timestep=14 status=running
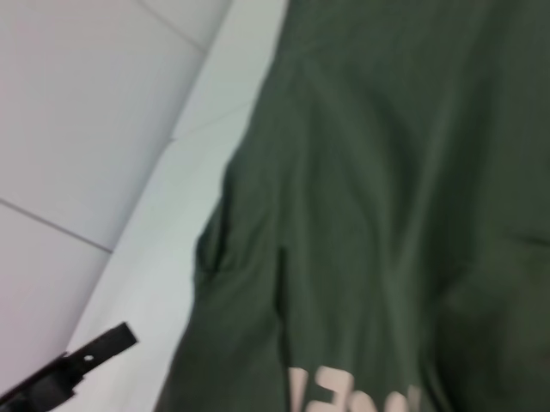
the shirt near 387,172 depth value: 356 millimetres
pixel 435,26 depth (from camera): 413 millimetres
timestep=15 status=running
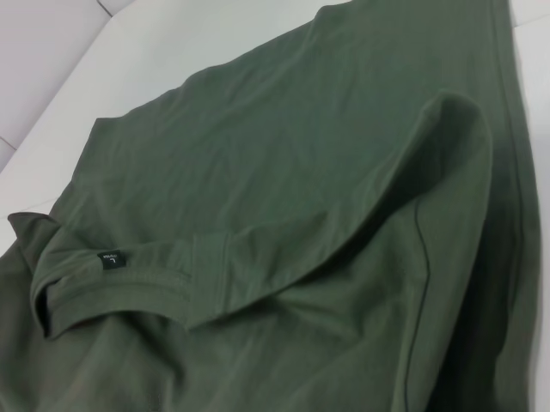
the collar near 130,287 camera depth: 396 millimetres
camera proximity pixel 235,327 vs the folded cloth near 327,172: Pixel 235,327
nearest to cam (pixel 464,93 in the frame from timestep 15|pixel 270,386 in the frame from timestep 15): Pixel 270,386 in the frame from timestep 15
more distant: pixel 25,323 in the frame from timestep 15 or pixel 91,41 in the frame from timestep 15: Pixel 91,41 in the frame from timestep 15
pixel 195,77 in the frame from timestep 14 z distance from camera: 940 millimetres
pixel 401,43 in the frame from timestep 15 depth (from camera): 415 millimetres
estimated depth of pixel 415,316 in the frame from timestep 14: 270 millimetres
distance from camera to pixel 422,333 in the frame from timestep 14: 264 millimetres
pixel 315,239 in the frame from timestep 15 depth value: 324 millimetres
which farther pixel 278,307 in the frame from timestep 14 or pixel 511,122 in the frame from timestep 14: Pixel 278,307 in the frame from timestep 14
